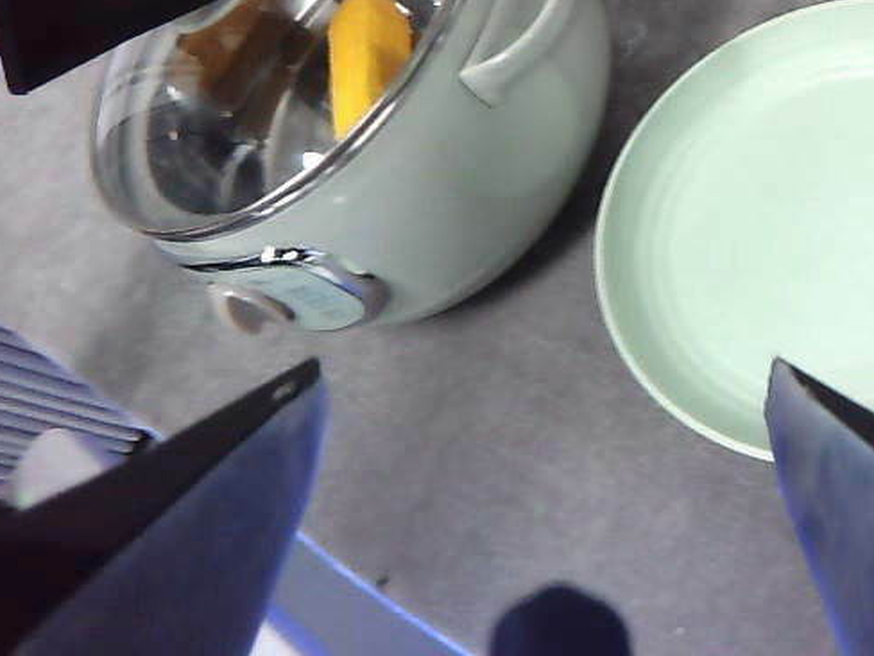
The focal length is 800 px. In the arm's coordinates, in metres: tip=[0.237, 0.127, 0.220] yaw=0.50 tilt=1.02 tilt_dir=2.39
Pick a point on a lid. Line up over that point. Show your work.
Lid: pixel (214, 113)
Going straight down, the gripper lands at: (808, 575)
Gap right in the image: about -0.271 m
Gap up in the image: about 0.247 m
Image right, in the arm's axes = (cos(yaw), sin(yaw)) = (cos(0.50), sin(0.50)) = (0.878, 0.479)
Image up, in the arm's axes = (-sin(yaw), cos(yaw)) = (-0.479, 0.878)
Move = gap right * image right + gap up * image up = -0.271 * (0.878, 0.479) + 0.247 * (-0.479, 0.878) = (-0.356, 0.087) m
Goal = tip + move = (0.237, 0.127) + (-0.356, 0.087) = (-0.119, 0.214) m
Length of the move = sqrt((-0.356)^2 + 0.087^2) = 0.366 m
Lined up already (within 0.02 m)? 0.366 >= 0.02, so no
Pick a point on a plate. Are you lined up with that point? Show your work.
Plate: pixel (862, 199)
Going straight down, the gripper lands at: (808, 575)
Gap right in the image: about 0.048 m
Gap up in the image: about 0.139 m
Image right, in the arm's axes = (cos(yaw), sin(yaw)) = (cos(0.50), sin(0.50)) = (0.878, 0.479)
Image up, in the arm's axes = (-sin(yaw), cos(yaw)) = (-0.479, 0.878)
Move = gap right * image right + gap up * image up = 0.048 * (0.878, 0.479) + 0.139 * (-0.479, 0.878) = (-0.024, 0.145) m
Goal = tip + move = (0.237, 0.127) + (-0.024, 0.145) = (0.213, 0.272) m
Length of the move = sqrt((-0.024)^2 + 0.145^2) = 0.147 m
Lined up (within 0.02 m)? 0.147 >= 0.02, so no
